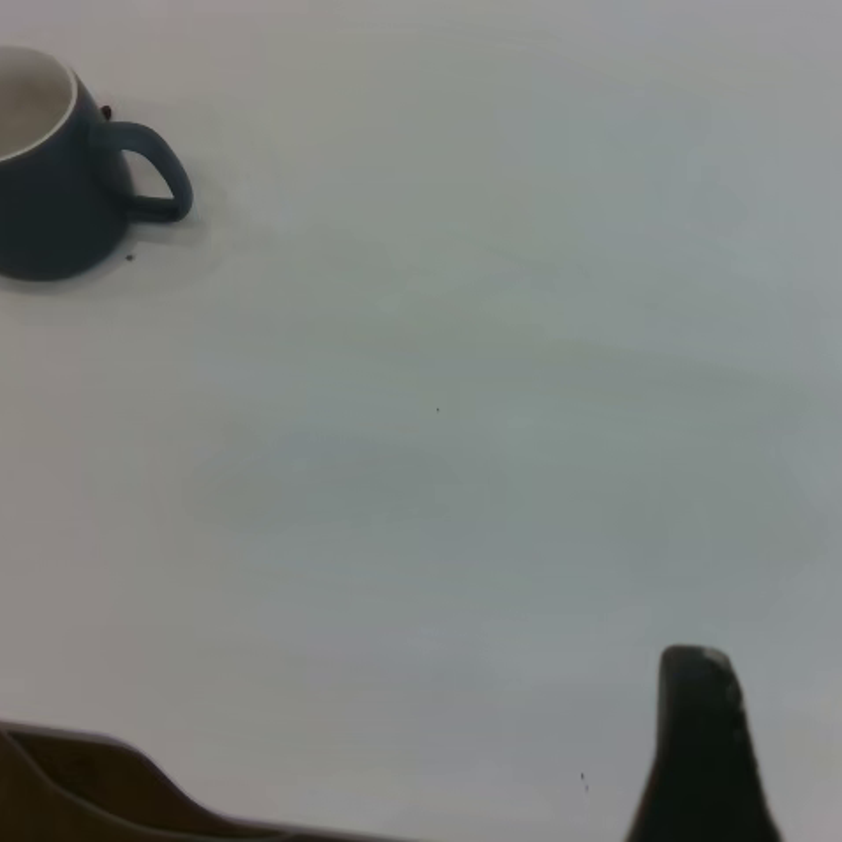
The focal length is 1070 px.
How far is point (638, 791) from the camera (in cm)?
44.4
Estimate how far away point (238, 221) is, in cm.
58.8
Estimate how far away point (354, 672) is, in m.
0.466
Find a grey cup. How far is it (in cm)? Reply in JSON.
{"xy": [41, 162], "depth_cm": 49.6}
